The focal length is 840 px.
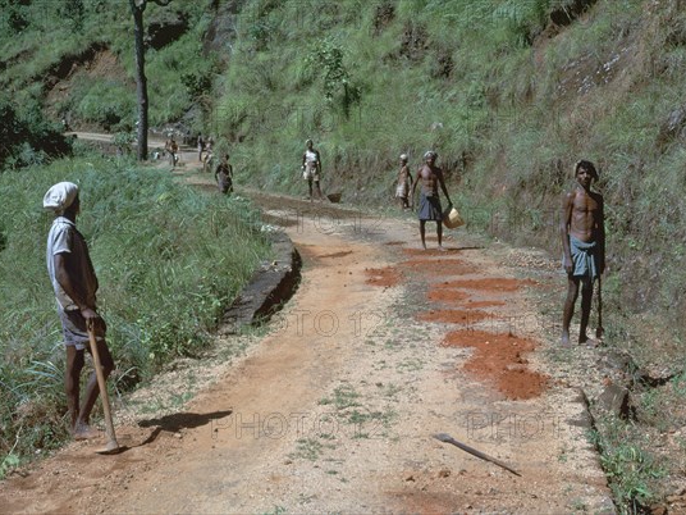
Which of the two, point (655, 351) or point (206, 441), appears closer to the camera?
point (206, 441)

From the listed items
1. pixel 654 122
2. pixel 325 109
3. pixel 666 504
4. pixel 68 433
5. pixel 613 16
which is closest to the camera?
pixel 666 504

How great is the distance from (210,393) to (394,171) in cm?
1355

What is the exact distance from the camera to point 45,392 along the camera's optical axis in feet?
21.8

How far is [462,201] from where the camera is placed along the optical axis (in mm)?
16487

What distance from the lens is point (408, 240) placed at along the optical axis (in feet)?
48.5

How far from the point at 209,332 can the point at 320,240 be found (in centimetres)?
690

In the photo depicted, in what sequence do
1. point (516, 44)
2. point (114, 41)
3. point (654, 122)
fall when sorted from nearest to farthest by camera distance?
point (654, 122), point (516, 44), point (114, 41)

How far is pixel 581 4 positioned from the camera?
16818 mm

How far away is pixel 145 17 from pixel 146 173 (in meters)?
33.6

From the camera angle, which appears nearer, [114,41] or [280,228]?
[280,228]

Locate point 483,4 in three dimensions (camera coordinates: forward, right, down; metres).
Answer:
(20.81, 3.47, -6.26)

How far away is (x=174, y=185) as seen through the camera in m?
15.8

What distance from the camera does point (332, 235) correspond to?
16.0 metres

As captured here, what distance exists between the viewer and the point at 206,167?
29.0 metres

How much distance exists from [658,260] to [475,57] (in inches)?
446

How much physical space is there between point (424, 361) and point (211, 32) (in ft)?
116

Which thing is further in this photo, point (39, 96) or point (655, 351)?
point (39, 96)

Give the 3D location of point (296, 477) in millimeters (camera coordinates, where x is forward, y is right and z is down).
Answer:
(5228, -291, 1369)

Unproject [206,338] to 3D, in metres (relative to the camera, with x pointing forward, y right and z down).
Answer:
(8.39, -1.37, 0.81)

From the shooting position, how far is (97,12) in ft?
175

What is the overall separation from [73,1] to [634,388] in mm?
54285

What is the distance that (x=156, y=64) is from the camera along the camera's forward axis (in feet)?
146
